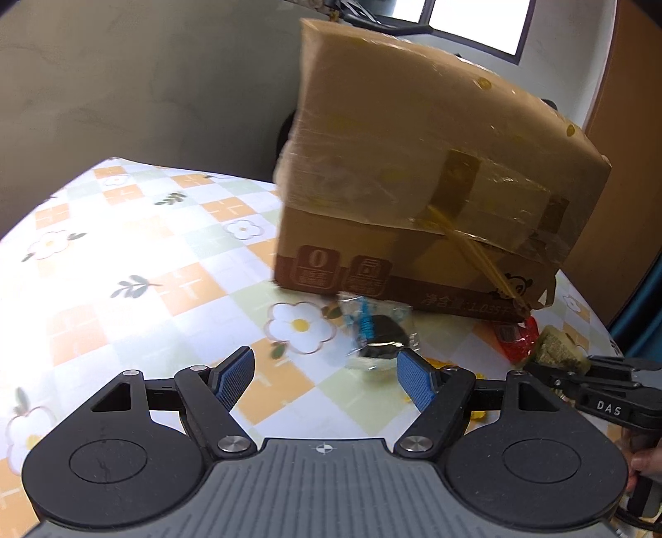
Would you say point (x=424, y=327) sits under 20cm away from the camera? No.
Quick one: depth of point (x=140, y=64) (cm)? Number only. 67
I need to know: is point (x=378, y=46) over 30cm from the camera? No.
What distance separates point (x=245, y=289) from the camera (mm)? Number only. 269
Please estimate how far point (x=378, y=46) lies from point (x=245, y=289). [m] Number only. 0.22
